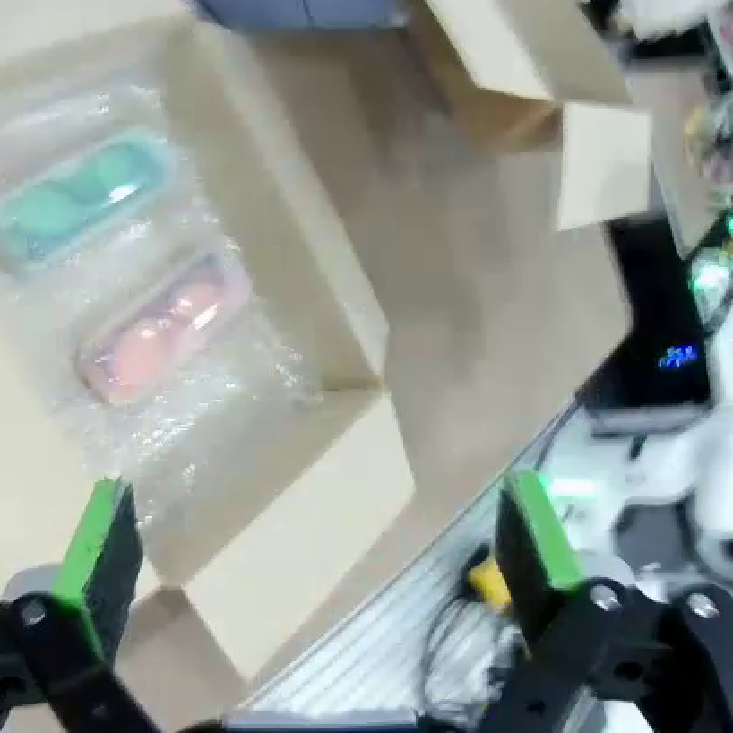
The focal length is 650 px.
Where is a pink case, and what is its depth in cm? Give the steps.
Location: (140, 346)
Endpoints: (145, 302), (190, 357)
Span in pixels = sqrt((190 - 145)^2 + (357 - 302)^2) = 71 px
Physical span: about 6.1 cm
Depth = focal length * physical span / span in pixels = 650 * 6.1 / 71 = 55.8 cm
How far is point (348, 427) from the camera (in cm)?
52.6
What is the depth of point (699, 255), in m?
1.939
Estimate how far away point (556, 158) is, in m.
1.019
